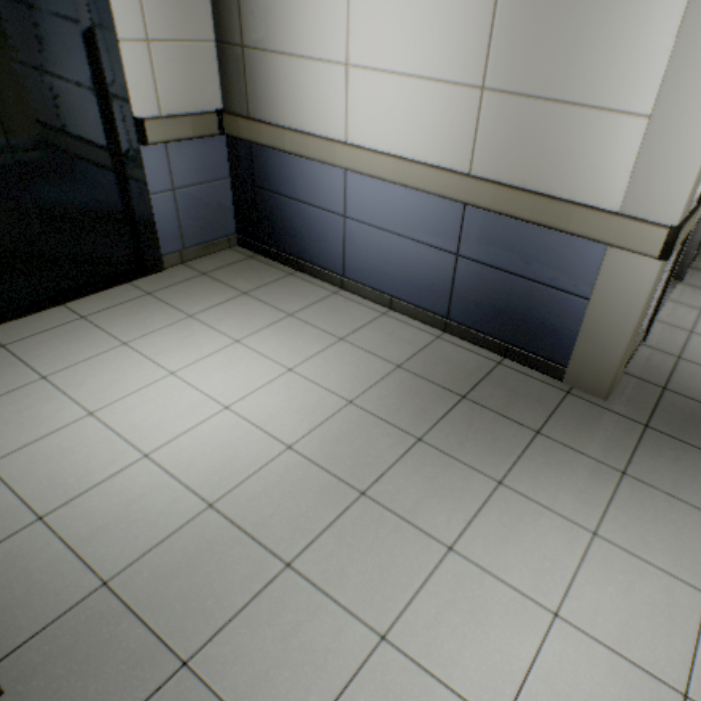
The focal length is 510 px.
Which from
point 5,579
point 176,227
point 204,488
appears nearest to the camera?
point 5,579

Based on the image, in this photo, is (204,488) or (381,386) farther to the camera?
(381,386)

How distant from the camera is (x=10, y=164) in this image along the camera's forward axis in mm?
3523

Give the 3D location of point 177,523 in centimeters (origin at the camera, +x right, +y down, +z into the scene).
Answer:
(-76, 78, 233)

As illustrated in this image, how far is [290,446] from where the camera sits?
2.74 metres

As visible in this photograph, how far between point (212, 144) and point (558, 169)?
2.87 m

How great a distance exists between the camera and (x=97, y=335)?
11.9ft

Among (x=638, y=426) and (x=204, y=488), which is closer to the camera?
(x=204, y=488)

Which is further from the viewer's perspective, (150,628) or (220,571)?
(220,571)

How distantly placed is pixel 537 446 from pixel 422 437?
25.6 inches

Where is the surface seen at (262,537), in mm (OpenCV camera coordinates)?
(-380, 829, 2264)

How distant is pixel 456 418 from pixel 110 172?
3.09 m

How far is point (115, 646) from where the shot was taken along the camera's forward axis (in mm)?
1887

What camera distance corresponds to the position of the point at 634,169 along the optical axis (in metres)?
2.51

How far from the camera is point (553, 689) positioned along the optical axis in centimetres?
171

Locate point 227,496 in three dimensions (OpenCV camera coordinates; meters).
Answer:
(-0.57, 0.70, 2.46)

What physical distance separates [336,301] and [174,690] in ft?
9.37

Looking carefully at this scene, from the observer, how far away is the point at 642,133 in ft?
8.02

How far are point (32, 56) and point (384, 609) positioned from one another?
3.75 metres

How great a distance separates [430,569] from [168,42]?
12.8 ft

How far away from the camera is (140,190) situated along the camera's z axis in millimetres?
4066

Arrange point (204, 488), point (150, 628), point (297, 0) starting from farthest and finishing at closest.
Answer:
1. point (297, 0)
2. point (204, 488)
3. point (150, 628)

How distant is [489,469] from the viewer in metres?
2.61
